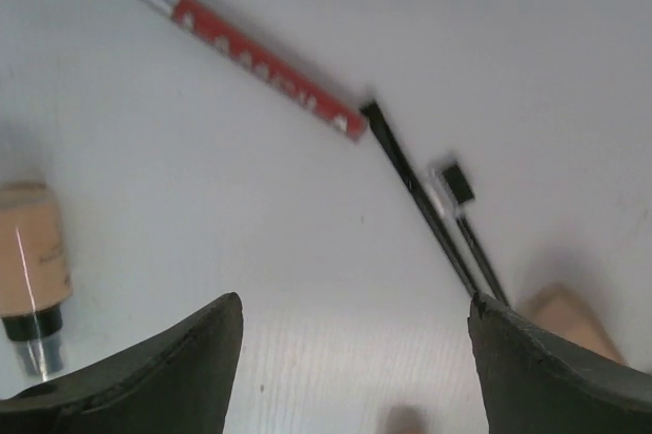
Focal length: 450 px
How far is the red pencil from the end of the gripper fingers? about 11.3 cm
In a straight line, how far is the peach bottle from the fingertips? about 15.0 cm
